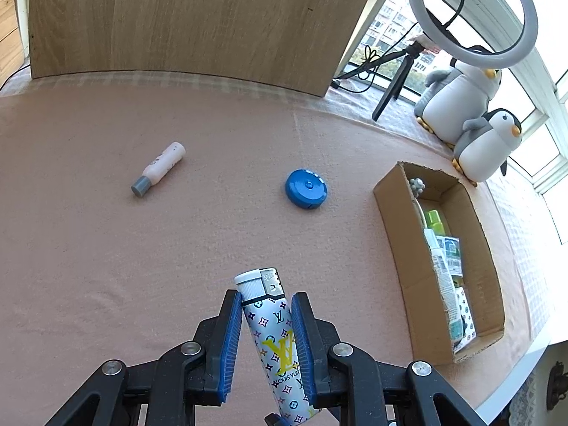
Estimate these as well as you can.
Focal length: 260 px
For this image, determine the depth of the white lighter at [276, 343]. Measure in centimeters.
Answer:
Depth: 11.5 centimeters.
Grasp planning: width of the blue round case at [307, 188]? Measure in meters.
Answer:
Roughly 0.051 meters.
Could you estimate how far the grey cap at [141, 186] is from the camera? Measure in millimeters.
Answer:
About 239 millimeters from the camera.
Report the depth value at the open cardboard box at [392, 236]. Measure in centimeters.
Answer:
The camera is 31.5 centimeters from the open cardboard box at [392, 236].
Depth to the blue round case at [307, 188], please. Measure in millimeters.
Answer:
Its depth is about 300 millimeters.
